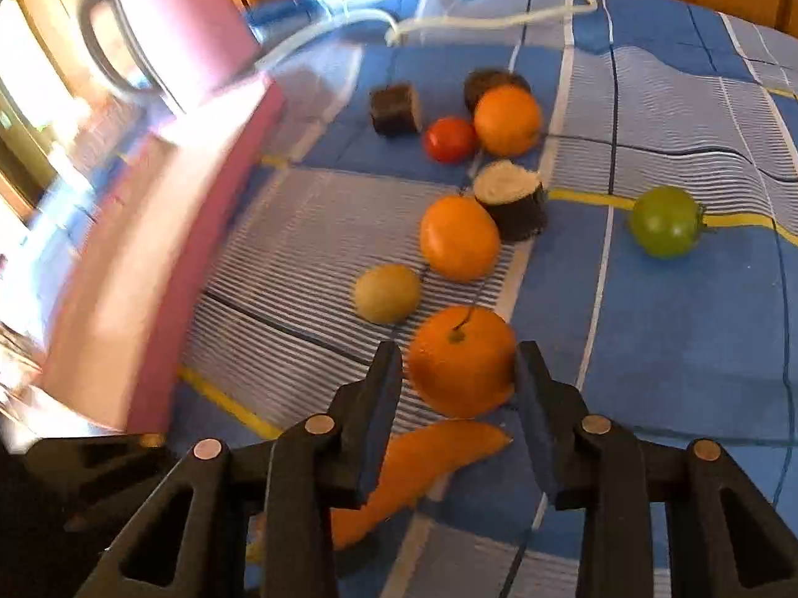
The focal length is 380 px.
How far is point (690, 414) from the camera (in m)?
0.11
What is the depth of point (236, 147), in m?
0.23
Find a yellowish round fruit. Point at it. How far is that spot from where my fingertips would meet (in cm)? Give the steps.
Where the fingertips would meet: pixel (459, 355), depth ≈ 12.9 cm
Yellowish round fruit: pixel (387, 291), depth ≈ 14.9 cm
Forward = object depth − fingertip depth = 14.9 − 12.9 = 2.0 cm
Right of the fingertips ≈ -2.8 cm
Down from the fingertips ≈ -2.0 cm
Total distance = √(forward² + right² + down²) = √(2.0² + (-2.8)² + (-2.0)²) = 4.0 cm
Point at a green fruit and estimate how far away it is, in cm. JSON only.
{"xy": [666, 218], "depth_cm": 13.8}
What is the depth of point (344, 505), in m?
0.06
